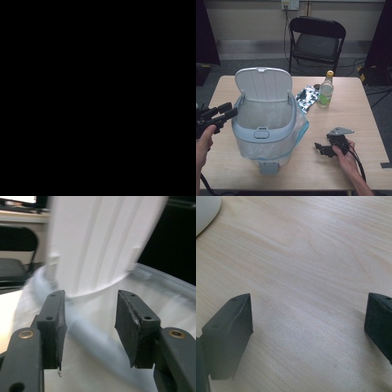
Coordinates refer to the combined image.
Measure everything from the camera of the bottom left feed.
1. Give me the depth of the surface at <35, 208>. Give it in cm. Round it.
approx. 179 centimeters
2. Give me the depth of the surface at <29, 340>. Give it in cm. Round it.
approx. 6 centimeters
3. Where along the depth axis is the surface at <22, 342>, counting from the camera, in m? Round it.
approx. 0.06 meters
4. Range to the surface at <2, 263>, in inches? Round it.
approx. 48 inches
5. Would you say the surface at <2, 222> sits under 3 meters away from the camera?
yes
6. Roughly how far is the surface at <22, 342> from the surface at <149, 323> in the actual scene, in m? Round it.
approx. 0.05 meters
